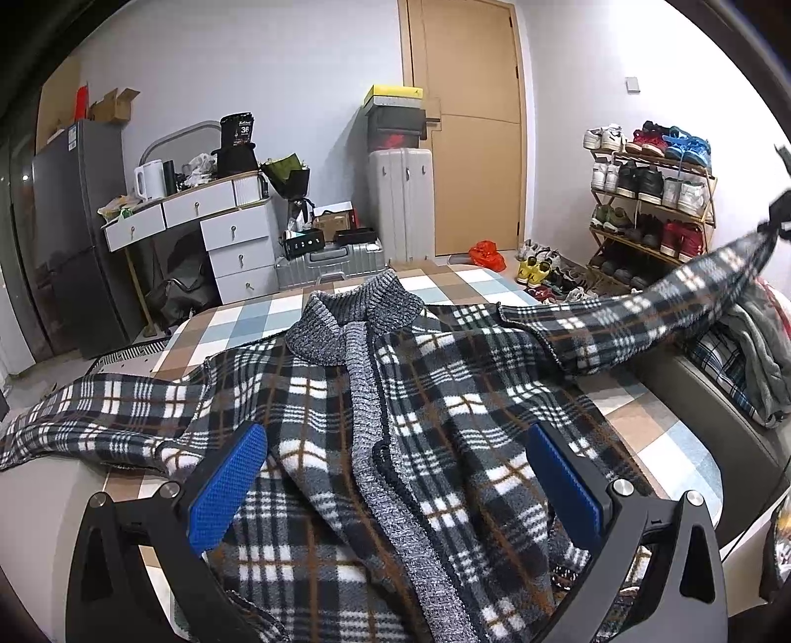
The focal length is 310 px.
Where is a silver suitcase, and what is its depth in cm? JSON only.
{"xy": [358, 259], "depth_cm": 121.0}
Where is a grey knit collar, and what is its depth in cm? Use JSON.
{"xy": [380, 302], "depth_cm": 42.3}
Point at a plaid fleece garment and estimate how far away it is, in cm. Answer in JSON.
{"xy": [394, 514], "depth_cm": 16.5}
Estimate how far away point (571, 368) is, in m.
0.295
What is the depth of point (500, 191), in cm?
187.9
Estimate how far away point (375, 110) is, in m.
1.172
